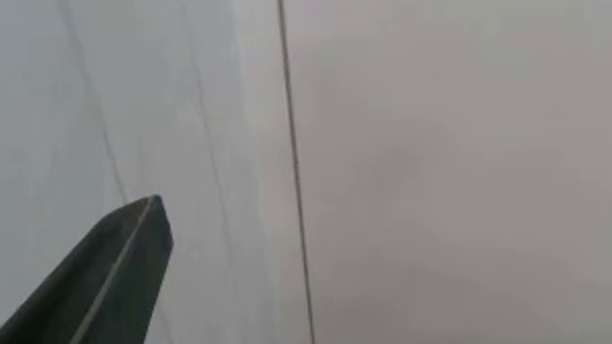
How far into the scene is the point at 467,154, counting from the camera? 25 in
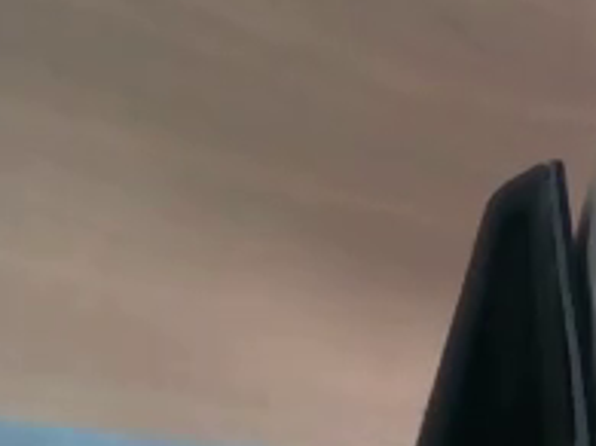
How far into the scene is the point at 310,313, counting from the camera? 10 in
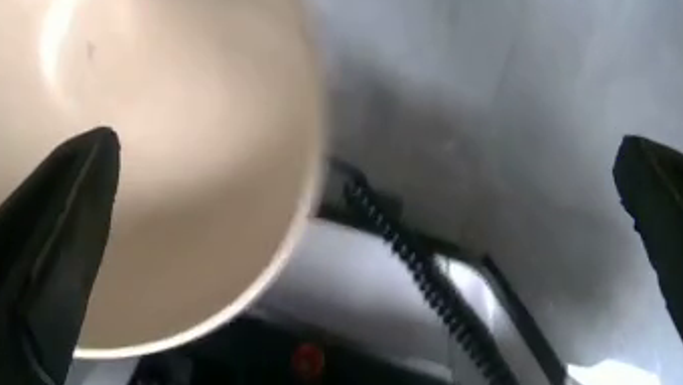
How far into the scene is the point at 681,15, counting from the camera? 27 in
